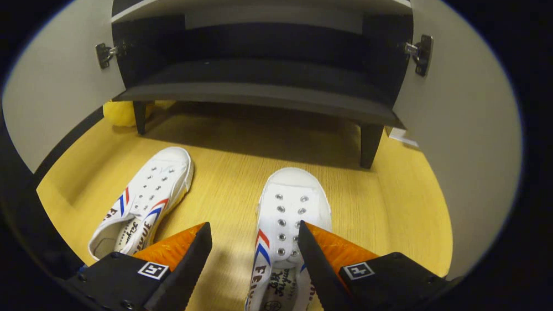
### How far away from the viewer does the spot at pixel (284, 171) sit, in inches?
9 in

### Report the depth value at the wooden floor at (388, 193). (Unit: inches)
10 in

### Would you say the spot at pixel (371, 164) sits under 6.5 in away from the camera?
nope

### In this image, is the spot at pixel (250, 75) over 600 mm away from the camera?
nope

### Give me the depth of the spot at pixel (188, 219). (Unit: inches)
8 in

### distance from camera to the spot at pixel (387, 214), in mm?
225 mm

